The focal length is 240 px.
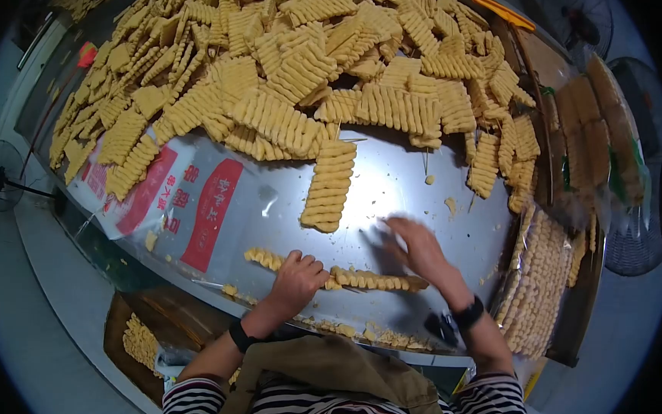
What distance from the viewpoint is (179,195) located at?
45.7 centimetres

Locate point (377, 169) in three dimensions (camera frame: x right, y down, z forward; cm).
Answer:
(9.6, -7.6, 47.7)

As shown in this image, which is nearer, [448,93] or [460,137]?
[448,93]

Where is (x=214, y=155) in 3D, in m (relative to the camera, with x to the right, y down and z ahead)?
(-0.260, -0.115, 0.471)

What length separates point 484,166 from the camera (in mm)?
468

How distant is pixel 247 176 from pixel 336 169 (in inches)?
7.25

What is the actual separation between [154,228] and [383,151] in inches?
21.72

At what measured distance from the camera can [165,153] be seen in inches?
18.25

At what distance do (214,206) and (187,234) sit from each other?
0.096m

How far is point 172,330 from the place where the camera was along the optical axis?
27.42 inches

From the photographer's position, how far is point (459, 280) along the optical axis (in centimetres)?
30.1

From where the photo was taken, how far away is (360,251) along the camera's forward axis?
45.2cm

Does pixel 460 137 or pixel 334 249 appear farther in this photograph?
pixel 460 137

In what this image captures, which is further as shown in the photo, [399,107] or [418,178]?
[418,178]

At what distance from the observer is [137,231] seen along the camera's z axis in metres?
0.406

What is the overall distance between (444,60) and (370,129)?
0.266m

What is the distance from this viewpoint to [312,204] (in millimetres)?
429

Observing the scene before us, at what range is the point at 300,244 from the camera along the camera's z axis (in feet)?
1.470

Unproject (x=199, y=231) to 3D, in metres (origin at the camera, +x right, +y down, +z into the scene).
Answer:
(-0.281, 0.055, 0.444)

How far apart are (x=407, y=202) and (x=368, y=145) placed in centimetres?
14.4

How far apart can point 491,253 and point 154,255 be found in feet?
2.584
